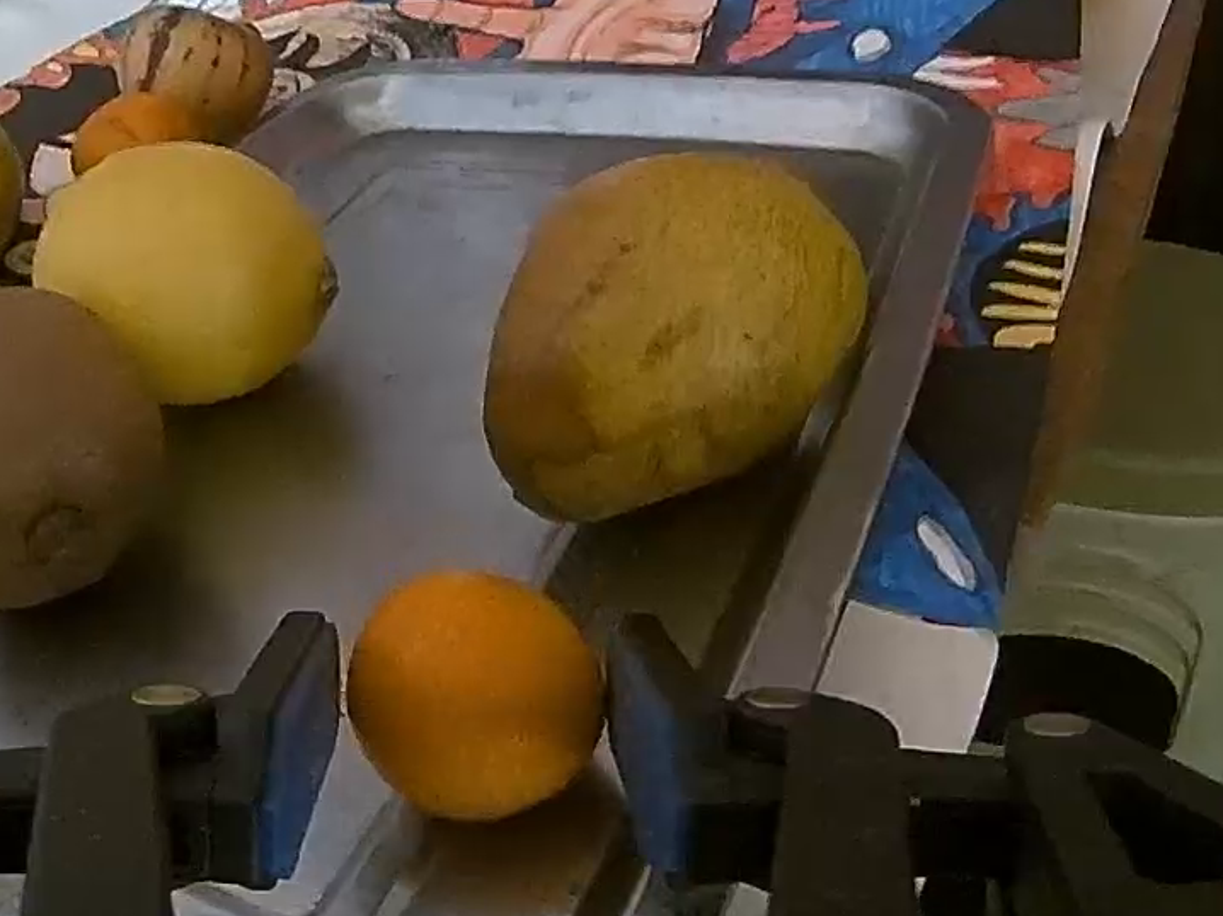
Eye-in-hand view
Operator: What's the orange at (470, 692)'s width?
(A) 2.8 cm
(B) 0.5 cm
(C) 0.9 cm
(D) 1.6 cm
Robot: (A)
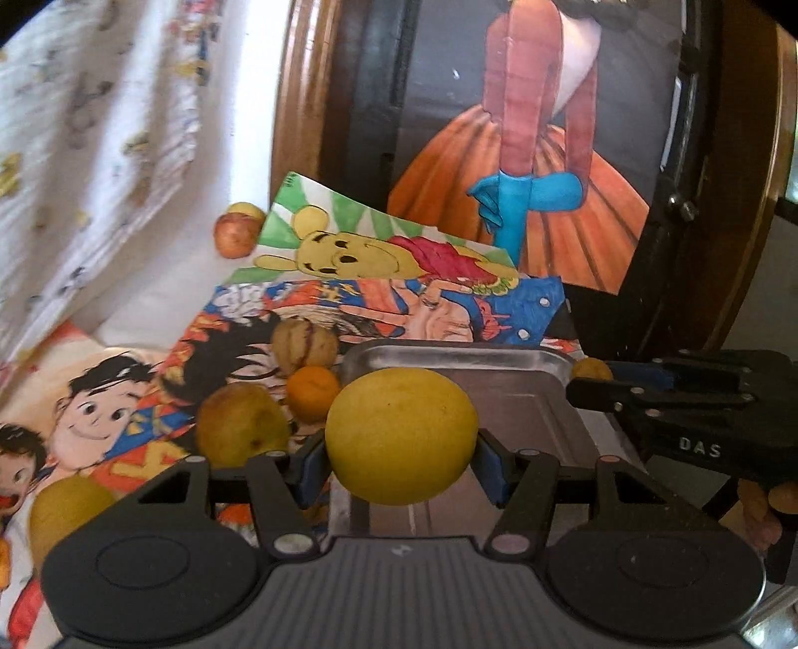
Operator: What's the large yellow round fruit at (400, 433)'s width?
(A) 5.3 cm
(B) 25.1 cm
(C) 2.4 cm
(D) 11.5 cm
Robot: (A)
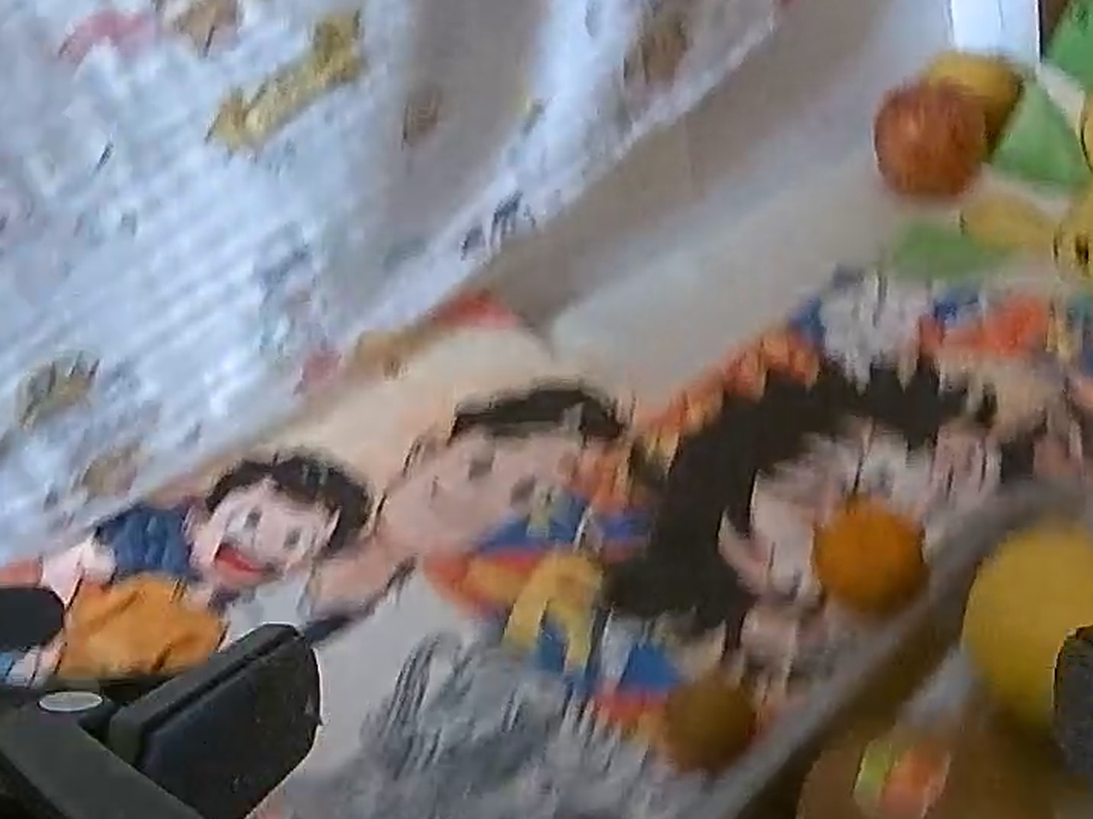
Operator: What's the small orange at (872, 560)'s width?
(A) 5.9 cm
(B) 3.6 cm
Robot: (B)
